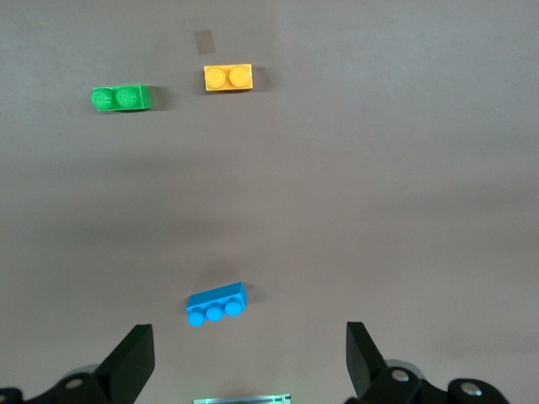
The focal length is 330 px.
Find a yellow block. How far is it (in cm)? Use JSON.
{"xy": [221, 77], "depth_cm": 41.8}
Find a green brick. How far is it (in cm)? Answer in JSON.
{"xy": [133, 97], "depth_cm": 42.4}
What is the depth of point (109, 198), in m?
0.513
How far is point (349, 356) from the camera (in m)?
0.144
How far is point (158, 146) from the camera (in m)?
0.492
